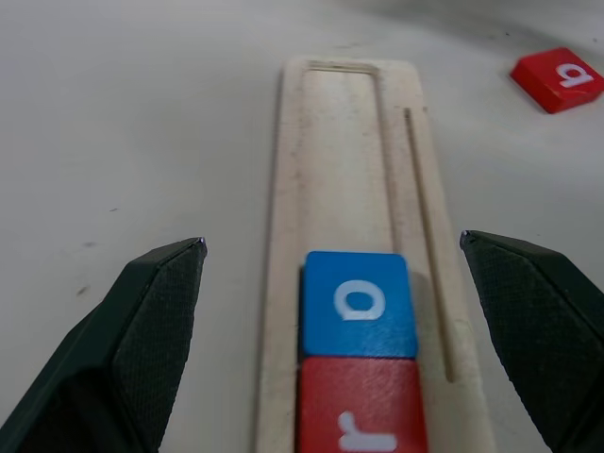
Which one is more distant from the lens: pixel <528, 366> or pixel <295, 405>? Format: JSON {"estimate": "pixel <295, 405>"}
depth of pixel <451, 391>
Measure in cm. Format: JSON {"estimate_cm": 9.7}
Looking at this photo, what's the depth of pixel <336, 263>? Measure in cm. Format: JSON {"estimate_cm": 11.0}
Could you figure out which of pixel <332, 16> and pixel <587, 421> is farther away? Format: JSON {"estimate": "pixel <332, 16>"}
